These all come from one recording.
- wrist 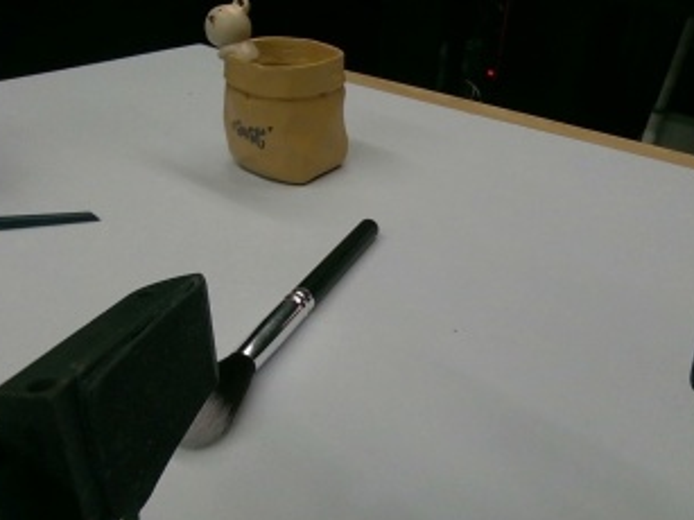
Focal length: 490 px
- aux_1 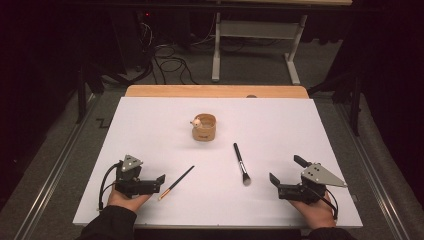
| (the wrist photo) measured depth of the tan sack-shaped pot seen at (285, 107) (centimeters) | 29.8 |
